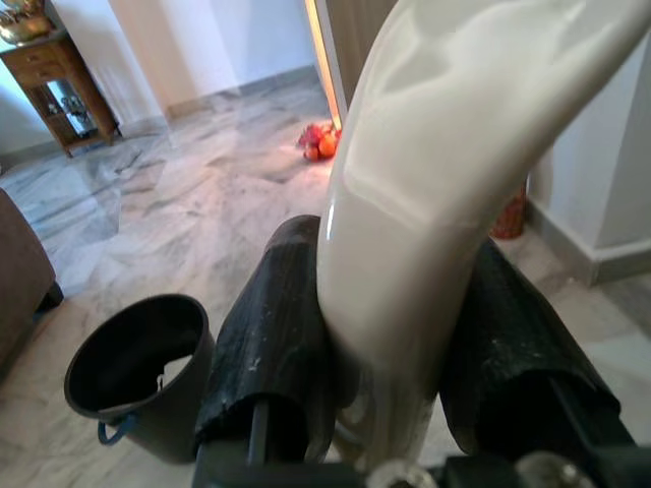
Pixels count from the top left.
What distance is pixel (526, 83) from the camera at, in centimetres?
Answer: 6.5
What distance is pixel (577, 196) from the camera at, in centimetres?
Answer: 94.7
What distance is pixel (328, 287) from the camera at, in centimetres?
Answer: 6.1
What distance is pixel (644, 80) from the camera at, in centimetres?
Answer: 72.5
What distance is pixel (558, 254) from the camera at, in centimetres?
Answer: 106.3
